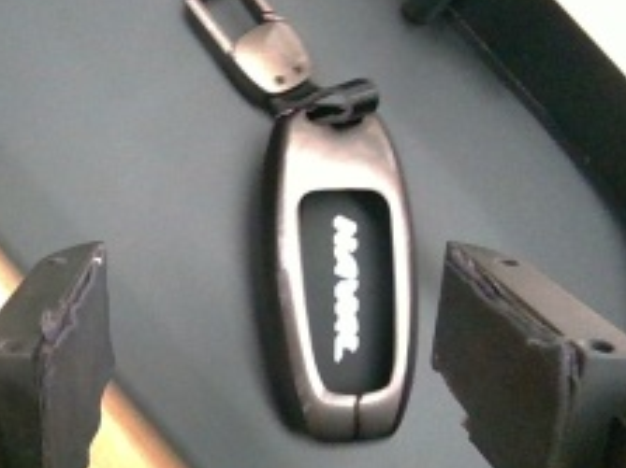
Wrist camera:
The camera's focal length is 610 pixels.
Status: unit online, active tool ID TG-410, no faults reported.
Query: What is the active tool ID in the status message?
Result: The active tool ID is TG-410.
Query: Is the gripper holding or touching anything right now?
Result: No, the gripper's jaws are open and not holding anything.
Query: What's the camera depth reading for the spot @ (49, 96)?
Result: Close to 16.6 cm.
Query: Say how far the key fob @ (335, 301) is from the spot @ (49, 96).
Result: Around 9.9 cm, point to point.
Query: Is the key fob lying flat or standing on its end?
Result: The key fob is lying flat on the grey surface.
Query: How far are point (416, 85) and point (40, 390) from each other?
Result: About 16.1 cm.
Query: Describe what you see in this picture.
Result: A key fob with a shiny metallic frame, a dark centre with white lettering and a metal clip lies on a grey surface, with a dark gripper jaw on either side.
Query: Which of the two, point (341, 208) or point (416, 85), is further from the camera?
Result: That would be point (416, 85).
